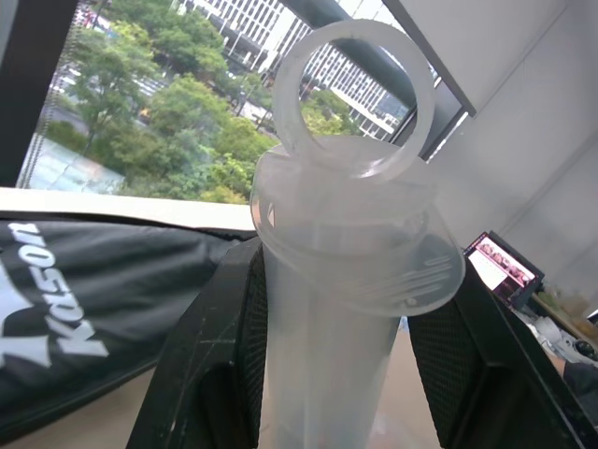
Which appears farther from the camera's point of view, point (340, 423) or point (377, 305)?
point (340, 423)

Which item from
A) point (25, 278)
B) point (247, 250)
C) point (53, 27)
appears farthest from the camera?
point (53, 27)

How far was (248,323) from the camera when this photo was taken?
6.8cm

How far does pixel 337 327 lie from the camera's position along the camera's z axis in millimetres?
82

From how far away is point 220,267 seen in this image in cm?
7.8

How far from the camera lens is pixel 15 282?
0.253 metres

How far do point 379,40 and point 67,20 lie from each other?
0.676 meters

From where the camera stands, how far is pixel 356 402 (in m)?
0.096

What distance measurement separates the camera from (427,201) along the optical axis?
77 mm

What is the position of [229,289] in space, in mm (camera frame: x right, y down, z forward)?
(-14, 11, 71)

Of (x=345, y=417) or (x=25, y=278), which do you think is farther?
(x=25, y=278)

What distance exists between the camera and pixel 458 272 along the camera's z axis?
7.4cm

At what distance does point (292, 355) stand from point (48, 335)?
0.223 meters

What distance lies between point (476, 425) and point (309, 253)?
0.137ft

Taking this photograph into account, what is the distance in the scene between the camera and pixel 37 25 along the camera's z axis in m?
0.523

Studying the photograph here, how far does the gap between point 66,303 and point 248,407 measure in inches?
10.10

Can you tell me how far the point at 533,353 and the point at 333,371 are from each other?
0.144 ft

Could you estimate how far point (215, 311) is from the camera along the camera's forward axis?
2.66 inches

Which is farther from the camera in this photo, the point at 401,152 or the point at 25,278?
the point at 25,278

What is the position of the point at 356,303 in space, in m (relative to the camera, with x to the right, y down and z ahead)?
(0.010, 0.014, 0.072)

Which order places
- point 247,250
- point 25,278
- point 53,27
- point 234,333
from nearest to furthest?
point 234,333, point 247,250, point 25,278, point 53,27

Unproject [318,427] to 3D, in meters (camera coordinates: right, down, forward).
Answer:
(0.004, 0.052, 0.099)

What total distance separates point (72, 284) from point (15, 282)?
0.036m
